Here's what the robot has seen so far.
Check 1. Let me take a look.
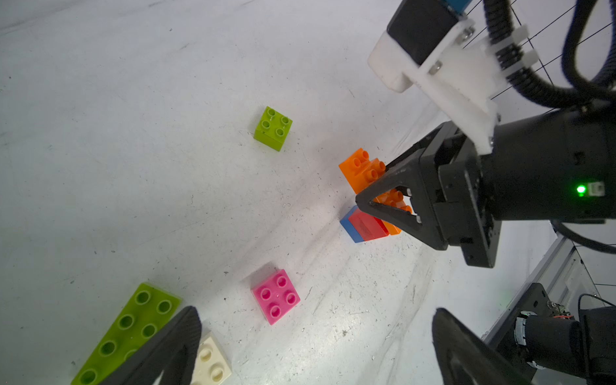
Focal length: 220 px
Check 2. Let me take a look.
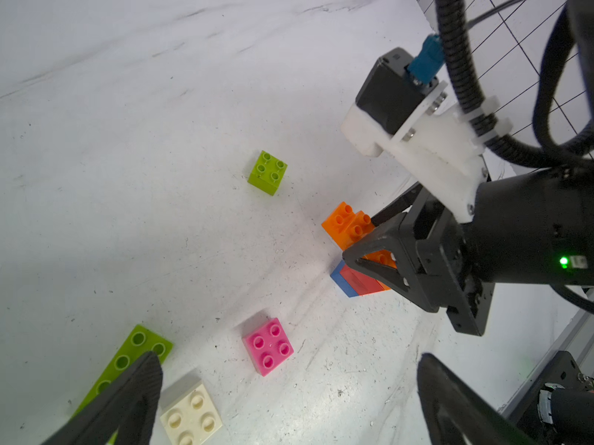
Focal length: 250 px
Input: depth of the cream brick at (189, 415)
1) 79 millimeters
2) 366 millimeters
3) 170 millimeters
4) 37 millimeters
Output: 3
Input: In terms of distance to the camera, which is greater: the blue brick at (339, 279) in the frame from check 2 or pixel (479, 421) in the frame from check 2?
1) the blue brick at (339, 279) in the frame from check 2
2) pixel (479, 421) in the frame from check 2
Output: 1
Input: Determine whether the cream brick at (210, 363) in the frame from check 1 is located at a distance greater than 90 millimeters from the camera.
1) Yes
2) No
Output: 1
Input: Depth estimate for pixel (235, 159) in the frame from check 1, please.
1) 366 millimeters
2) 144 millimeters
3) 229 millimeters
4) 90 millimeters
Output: 3
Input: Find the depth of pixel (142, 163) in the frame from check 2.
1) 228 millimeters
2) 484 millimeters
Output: 1
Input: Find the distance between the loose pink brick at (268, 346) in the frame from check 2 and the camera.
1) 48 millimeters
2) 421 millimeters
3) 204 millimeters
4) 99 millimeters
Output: 3
